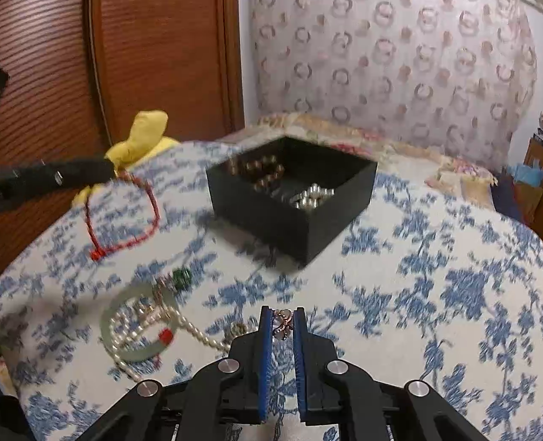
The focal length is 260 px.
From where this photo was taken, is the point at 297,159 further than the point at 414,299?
Yes

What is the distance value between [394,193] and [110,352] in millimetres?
354

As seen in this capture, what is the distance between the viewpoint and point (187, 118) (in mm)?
1120

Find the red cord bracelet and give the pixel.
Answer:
[122, 214]

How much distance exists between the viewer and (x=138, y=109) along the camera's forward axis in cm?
86.2

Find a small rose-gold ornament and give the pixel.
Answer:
(282, 320)

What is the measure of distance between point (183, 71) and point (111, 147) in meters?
0.476

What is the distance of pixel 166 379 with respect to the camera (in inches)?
5.60

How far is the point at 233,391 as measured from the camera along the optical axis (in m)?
0.067

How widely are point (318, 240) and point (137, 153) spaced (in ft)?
2.098

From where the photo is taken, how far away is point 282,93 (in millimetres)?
2119

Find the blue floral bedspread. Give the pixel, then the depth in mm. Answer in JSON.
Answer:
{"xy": [453, 304], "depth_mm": 172}

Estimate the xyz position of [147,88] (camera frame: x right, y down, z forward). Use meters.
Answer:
(-0.491, -0.537, 0.865)

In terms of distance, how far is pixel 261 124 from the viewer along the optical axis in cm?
137.5

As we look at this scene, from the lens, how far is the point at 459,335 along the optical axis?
15.0 cm

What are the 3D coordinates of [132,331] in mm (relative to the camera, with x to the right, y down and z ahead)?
(-111, 84, 171)

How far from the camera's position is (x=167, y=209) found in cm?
30.9

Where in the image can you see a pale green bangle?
[135, 329]

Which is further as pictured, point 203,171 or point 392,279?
point 203,171

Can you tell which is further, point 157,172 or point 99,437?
point 157,172
